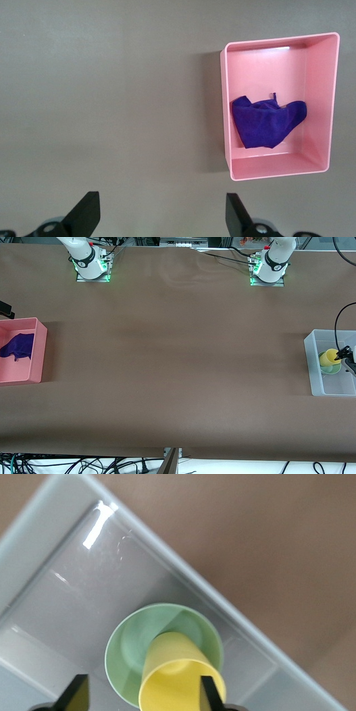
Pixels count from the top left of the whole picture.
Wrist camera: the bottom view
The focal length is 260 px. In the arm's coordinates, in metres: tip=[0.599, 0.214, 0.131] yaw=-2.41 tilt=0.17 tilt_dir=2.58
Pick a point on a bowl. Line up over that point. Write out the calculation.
Bowl: pixel (128, 648)
Going straight down, the gripper lands at: (145, 611)
Error right in the picture ≈ -0.022 m
Error up in the picture ≈ -0.046 m
Picture right, in the arm's axes = (cos(yaw), sin(yaw)) = (cos(-2.41), sin(-2.41)) = (-0.744, -0.668)
Picture up, in the arm's axes = (-sin(yaw), cos(yaw)) = (0.668, -0.744)
Move = error right * picture right + error up * picture up = -0.022 * (-0.744, -0.668) + (-0.046) * (0.668, -0.744) = (-0.014, 0.049) m
Goal = tip + move = (0.599, 0.214) + (-0.014, 0.049) = (0.585, 0.263) m
Distance to move = sqrt((-0.014)^2 + 0.049^2) = 0.051 m
Lined up before moving (within 0.02 m)? 0.051 >= 0.02, so no
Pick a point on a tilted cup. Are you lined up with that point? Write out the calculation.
Tilted cup: pixel (176, 693)
Going straight down, the gripper lands at: (145, 611)
Error right in the picture ≈ 0.030 m
Error up in the picture ≈ -0.075 m
Picture right, in the arm's axes = (cos(yaw), sin(yaw)) = (cos(-2.41), sin(-2.41)) = (-0.744, -0.668)
Picture up, in the arm's axes = (-sin(yaw), cos(yaw)) = (0.668, -0.744)
Move = error right * picture right + error up * picture up = 0.030 * (-0.744, -0.668) + (-0.075) * (0.668, -0.744) = (-0.072, 0.036) m
Goal = tip + move = (0.599, 0.214) + (-0.072, 0.036) = (0.527, 0.250) m
Distance to move = sqrt((-0.072)^2 + 0.036^2) = 0.080 m
Lined up (within 0.02 m)? 0.080 >= 0.02, so no
